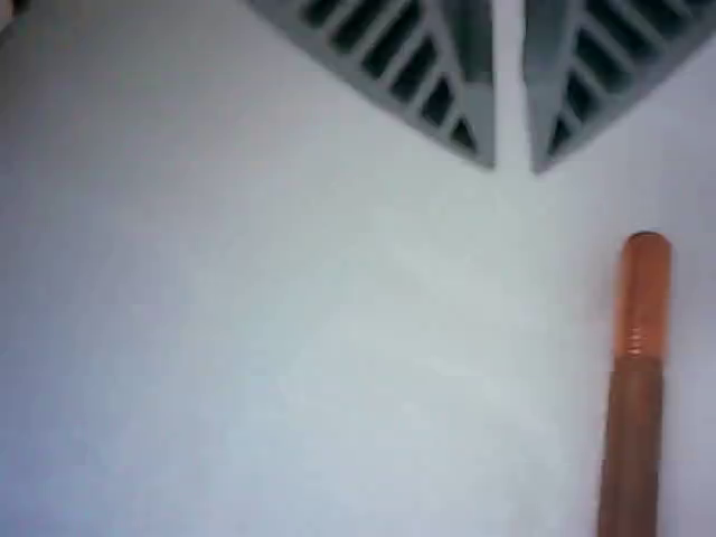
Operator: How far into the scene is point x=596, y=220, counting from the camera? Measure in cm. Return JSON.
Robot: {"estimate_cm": 19.8}
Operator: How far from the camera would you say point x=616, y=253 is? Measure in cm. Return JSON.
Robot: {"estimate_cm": 20.3}
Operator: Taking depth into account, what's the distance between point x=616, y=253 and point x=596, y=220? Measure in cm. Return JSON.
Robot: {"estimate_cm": 1.7}
